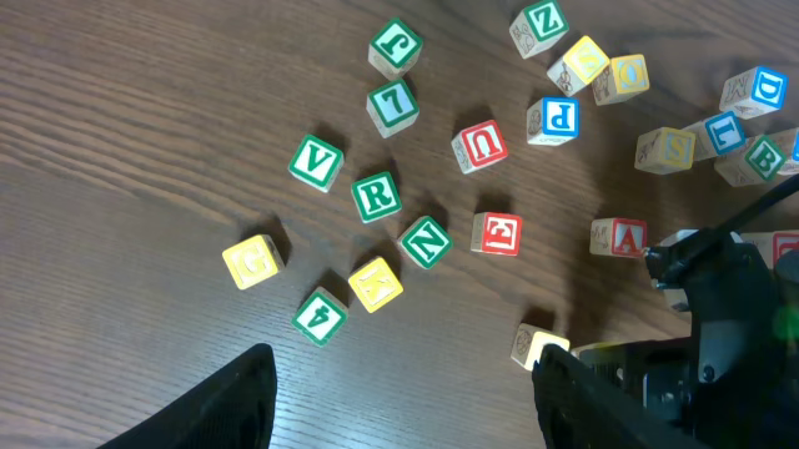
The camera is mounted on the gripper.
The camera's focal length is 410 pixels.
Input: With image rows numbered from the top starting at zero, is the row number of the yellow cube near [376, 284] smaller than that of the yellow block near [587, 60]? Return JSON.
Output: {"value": "no"}
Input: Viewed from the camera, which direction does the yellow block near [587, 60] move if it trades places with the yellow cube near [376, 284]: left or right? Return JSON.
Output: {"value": "left"}
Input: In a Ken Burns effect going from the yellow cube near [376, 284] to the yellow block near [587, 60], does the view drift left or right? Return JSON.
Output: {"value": "right"}
